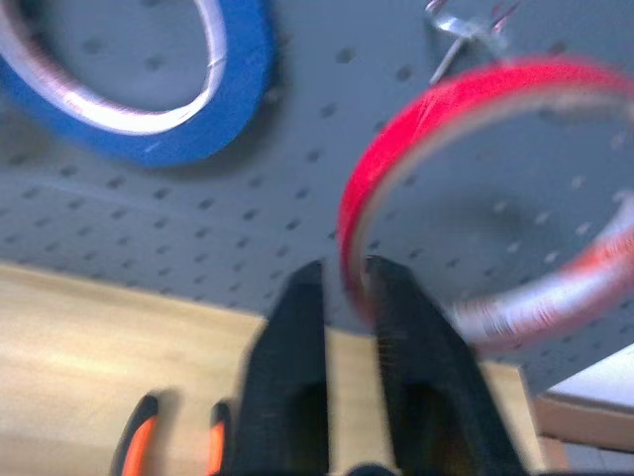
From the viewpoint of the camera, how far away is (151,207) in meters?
0.217

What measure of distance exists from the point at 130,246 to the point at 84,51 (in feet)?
0.406

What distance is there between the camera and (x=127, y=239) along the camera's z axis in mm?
240

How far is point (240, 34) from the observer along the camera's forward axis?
0.136 meters

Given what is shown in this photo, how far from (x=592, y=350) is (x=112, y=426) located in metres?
0.334

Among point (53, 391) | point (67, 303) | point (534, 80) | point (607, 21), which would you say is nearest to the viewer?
point (534, 80)

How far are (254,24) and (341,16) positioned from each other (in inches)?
1.22

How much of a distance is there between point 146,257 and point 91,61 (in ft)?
0.421

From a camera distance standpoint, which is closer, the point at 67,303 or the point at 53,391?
the point at 53,391

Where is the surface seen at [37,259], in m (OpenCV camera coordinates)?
(-0.185, 0.013, 0.261)

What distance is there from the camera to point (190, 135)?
165 mm

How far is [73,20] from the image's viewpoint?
0.475 feet

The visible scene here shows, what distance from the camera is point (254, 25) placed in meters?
0.135

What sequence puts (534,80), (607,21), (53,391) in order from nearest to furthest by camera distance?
1. (534,80)
2. (607,21)
3. (53,391)

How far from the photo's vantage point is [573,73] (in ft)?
0.297

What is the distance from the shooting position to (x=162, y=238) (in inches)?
9.31

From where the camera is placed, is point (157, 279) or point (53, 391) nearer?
point (53, 391)

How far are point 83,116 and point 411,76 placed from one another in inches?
5.37

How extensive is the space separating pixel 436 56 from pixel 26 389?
0.908ft

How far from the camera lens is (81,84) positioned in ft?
0.531

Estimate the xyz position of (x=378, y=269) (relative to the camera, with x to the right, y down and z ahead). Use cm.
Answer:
(1.5, 0.7, 9.1)

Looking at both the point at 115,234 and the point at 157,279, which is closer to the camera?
the point at 115,234

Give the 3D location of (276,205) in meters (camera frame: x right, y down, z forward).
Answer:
(-0.019, -0.018, 0.209)
